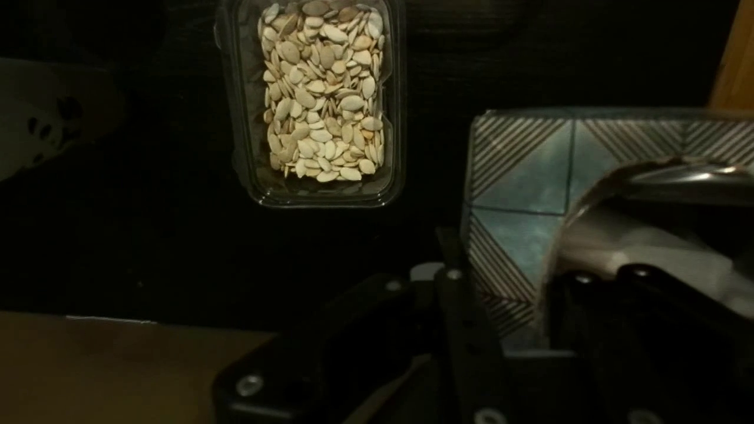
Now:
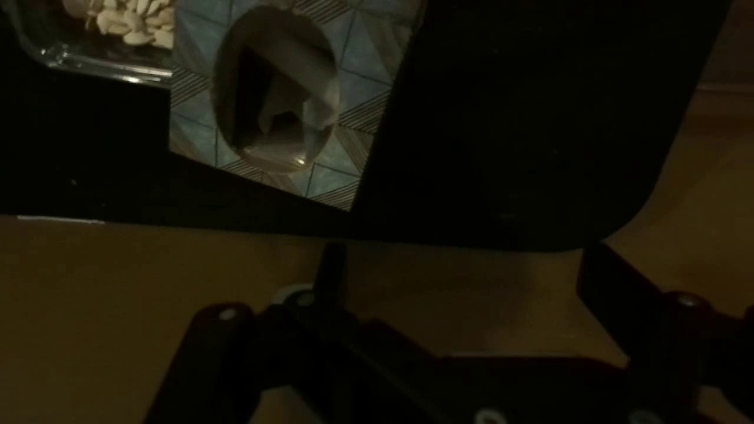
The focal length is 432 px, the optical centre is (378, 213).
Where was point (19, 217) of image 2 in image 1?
[67, 316]
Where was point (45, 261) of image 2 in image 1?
[99, 362]
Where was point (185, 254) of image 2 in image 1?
[240, 356]
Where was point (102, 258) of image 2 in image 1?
[158, 359]
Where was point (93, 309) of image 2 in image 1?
[154, 410]
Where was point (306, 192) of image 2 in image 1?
hidden
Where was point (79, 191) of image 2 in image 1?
[144, 293]
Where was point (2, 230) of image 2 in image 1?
[52, 330]
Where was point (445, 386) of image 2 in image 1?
on the gripper
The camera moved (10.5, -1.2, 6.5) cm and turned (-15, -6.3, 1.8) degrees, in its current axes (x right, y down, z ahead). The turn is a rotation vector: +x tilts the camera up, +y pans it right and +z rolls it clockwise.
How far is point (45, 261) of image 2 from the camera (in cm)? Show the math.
In image 1: (99, 362)
Lens distortion: small
With the camera's turn undone = (99, 362) rotated by (15, 6.3, -1.8) degrees = (177, 245)
Shift in x = 177 - 45 = 132 px
Pixels from centre = 177 - 378 = -201 px
Depth = (focal length · move right - pixels from centre · move ahead) / shift = (432 · 10.5 - (-201) · 6.5) / 132 = (4536 - (-1306.5)) / 132 = 5842.5 / 132 = 44.3 cm
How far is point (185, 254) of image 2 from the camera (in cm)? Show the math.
In image 1: (240, 356)
Lens distortion: small
With the camera's turn undone = (240, 356) rotated by (15, 6.3, -1.8) degrees = (299, 239)
Shift in x = 299 - 185 = 114 px
Pixels from centre = 299 - 378 = -79 px
Depth = (focal length · move right - pixels from centre · move ahead) / shift = (432 · 10.5 - (-79) · 6.5) / 114 = (4536 - (-513.5)) / 114 = 5049.5 / 114 = 44.3 cm
